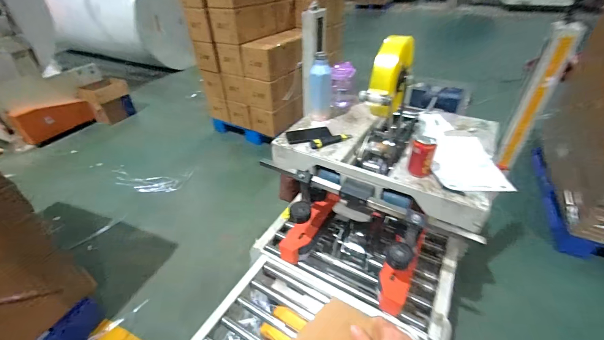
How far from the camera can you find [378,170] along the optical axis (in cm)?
97.6

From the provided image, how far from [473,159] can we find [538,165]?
166.7 centimetres

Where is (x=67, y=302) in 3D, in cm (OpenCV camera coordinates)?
(-107.3, 60.7, 127.3)

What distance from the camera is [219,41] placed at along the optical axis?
2255 mm

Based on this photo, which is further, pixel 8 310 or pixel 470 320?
pixel 470 320

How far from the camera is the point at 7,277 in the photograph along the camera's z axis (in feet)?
3.492

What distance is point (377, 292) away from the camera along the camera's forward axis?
96.4 centimetres

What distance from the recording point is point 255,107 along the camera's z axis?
2.412 metres

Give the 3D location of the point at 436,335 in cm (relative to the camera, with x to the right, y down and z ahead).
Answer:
(41.0, 50.6, 85.2)

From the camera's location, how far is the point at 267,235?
1.164 meters

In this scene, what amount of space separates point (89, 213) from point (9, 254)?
0.771m

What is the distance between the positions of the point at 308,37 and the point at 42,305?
1.568 metres

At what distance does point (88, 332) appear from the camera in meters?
1.370

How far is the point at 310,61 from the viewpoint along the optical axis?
1.089 metres

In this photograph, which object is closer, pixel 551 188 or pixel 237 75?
pixel 551 188

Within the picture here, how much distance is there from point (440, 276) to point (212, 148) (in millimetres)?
2171

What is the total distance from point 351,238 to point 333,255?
0.327 ft

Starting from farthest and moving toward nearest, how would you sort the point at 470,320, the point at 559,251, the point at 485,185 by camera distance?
the point at 559,251, the point at 470,320, the point at 485,185

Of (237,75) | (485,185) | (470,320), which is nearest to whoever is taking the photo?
(485,185)

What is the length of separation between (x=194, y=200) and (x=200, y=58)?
1245 millimetres

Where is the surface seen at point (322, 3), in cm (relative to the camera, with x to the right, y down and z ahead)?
(17.5, -140.3, 235.3)

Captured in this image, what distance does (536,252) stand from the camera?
1724 mm

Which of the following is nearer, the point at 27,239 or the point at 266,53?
the point at 27,239
